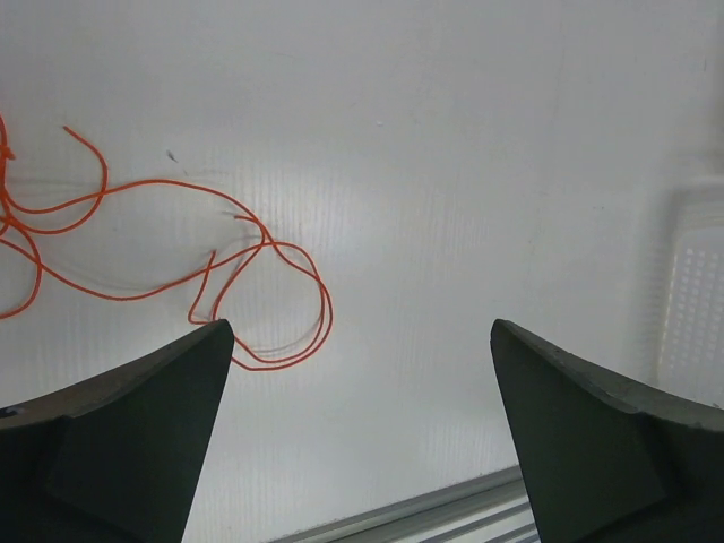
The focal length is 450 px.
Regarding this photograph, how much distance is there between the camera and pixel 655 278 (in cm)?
48.6

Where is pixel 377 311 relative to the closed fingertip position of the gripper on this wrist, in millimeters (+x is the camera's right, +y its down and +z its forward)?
(11, 7, 176)

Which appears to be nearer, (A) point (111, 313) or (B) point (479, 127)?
(A) point (111, 313)

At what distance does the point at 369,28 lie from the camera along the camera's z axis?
281 millimetres

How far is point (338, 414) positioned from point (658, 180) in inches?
15.78

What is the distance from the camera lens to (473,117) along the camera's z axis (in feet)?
1.08

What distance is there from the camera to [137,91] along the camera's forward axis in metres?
0.23

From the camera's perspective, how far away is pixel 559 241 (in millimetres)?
401

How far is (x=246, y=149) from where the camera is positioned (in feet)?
0.86

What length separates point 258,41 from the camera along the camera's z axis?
252mm

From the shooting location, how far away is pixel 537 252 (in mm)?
391

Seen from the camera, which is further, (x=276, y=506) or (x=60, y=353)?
(x=276, y=506)

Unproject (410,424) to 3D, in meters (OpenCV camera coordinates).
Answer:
(0.037, 0.119, 0.362)

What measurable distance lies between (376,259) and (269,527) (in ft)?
0.69

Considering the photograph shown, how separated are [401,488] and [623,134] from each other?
14.99 inches

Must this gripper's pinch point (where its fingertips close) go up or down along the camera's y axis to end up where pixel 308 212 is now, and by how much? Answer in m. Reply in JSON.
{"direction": "up", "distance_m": 0.060}

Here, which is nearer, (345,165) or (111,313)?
(111,313)

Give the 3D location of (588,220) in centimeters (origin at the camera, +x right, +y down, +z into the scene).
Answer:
(21.1, -5.5, 41.5)

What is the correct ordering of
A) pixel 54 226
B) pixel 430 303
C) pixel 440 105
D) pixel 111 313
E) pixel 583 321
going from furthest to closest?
pixel 583 321 > pixel 430 303 > pixel 440 105 > pixel 111 313 > pixel 54 226

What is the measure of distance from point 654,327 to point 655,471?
1.727ft

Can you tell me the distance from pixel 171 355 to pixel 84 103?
182 mm

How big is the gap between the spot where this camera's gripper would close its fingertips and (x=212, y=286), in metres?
0.15

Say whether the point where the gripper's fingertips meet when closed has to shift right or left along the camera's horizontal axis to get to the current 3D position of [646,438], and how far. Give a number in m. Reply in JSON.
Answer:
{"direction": "right", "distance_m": 0.045}

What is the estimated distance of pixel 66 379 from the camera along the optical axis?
0.791ft

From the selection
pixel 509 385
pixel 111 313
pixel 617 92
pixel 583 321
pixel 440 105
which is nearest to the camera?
pixel 509 385

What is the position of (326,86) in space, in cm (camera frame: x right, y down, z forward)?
(-2.4, -12.0, 27.6)

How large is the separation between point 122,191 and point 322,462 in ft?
0.75
